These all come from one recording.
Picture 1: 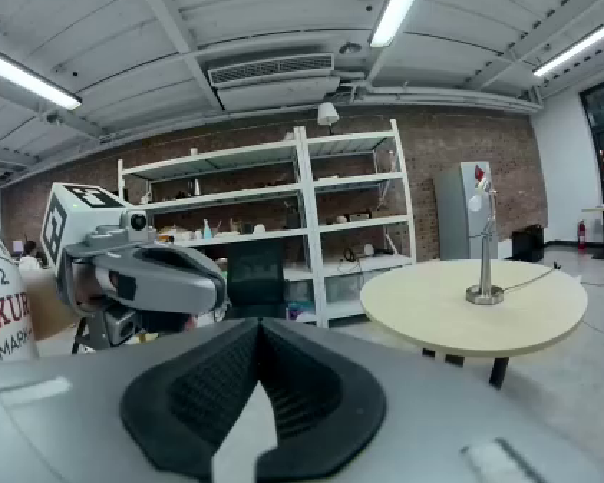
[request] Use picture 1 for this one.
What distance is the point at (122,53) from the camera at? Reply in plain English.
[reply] The estimated depth of the point at (122,53) from the camera is 3.5 feet.
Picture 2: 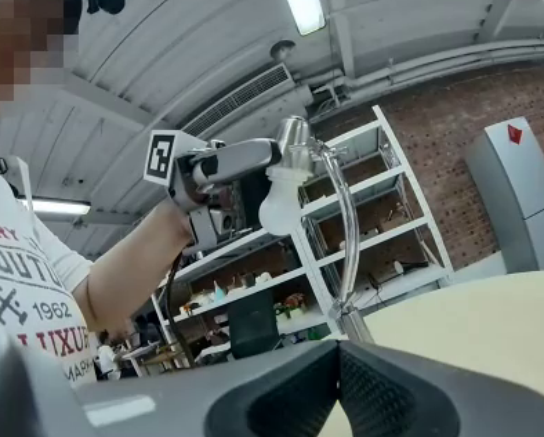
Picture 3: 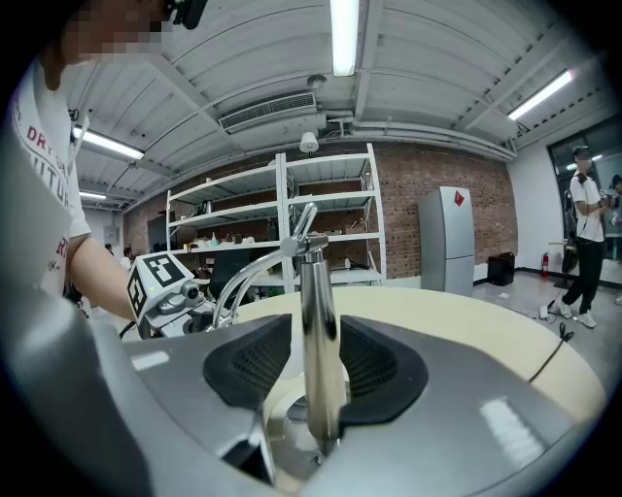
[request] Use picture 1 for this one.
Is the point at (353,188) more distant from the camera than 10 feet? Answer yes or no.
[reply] no
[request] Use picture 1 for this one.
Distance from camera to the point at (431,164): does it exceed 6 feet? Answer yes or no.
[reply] yes
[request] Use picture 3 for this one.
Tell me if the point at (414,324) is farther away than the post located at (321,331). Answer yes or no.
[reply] yes
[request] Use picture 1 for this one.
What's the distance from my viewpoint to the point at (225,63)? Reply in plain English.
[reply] The z-distance from the camera to the point at (225,63) is 5.4 feet.
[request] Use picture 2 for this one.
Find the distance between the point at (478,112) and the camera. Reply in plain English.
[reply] The camera sees the point at (478,112) at a depth of 4.8 feet.
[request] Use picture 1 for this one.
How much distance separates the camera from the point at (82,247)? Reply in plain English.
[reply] Seen from the camera, the point at (82,247) lies at a depth of 0.4 feet.
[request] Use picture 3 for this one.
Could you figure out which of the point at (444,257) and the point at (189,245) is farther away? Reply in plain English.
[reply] Of the two, the point at (444,257) and the point at (189,245), the farther is the point at (189,245).
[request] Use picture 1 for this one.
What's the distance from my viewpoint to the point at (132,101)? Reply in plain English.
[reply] The point at (132,101) appears at a camera distance of 5.9 feet.
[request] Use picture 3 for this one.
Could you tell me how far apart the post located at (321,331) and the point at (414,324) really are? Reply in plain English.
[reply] The estimated distance from the point at (414,324) to the post located at (321,331) is 1.3 feet.
